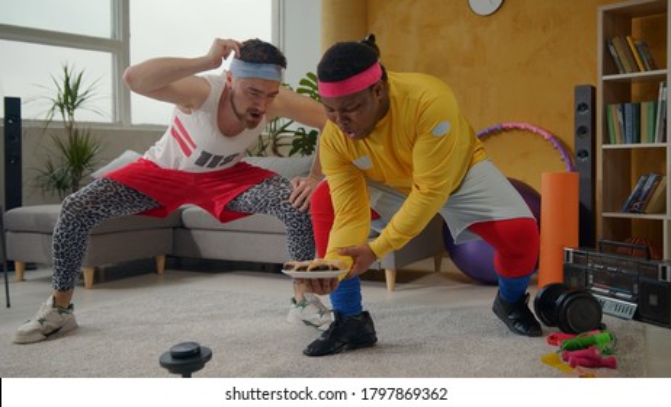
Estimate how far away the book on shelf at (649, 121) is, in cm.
312.7
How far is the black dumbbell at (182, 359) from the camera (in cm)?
97.6
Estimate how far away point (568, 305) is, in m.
1.972
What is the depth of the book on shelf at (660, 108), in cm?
306.4
